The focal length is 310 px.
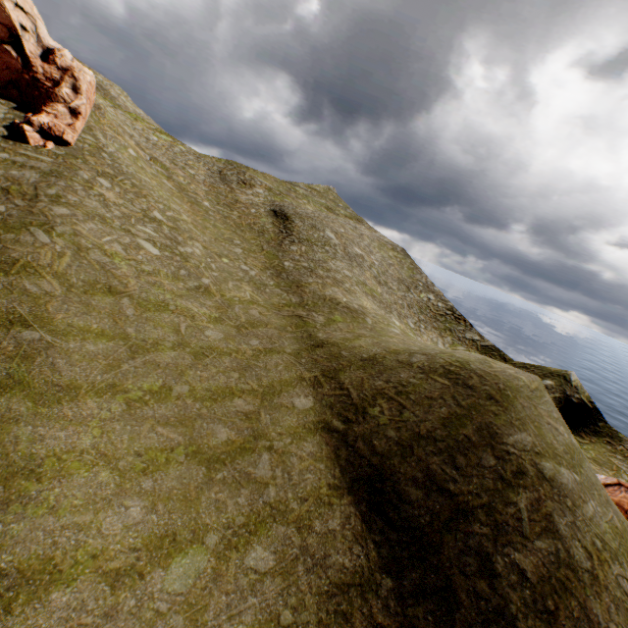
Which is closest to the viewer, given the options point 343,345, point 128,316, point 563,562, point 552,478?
point 563,562

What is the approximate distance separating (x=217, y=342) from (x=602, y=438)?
3552 cm

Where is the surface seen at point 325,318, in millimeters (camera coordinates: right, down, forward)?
(901, 353, 25078)

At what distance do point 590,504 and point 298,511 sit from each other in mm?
12932

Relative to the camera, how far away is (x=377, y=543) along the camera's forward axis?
39.4ft

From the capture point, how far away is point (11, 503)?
30.4 ft

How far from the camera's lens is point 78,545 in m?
9.34

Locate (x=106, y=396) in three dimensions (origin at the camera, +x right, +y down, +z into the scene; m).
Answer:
(-8.63, 3.45, 13.05)

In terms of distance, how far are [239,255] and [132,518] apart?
22772 mm

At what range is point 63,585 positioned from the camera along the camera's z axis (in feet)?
28.4

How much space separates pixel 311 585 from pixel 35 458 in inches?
402

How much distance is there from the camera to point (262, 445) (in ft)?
47.0

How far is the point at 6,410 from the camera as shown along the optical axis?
36.2 ft

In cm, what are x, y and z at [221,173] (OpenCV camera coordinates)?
(-1358, -2061, 4597)

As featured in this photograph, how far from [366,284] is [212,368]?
80.0ft

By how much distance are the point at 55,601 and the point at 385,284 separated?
3887 centimetres

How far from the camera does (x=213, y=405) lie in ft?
49.7

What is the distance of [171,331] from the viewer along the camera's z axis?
57.9ft

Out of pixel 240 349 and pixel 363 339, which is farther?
pixel 363 339

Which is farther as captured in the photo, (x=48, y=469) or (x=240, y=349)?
(x=240, y=349)

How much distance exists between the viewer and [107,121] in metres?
29.7

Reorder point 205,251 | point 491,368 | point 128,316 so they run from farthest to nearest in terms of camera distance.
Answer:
1. point 205,251
2. point 491,368
3. point 128,316

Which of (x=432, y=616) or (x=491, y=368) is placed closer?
(x=432, y=616)
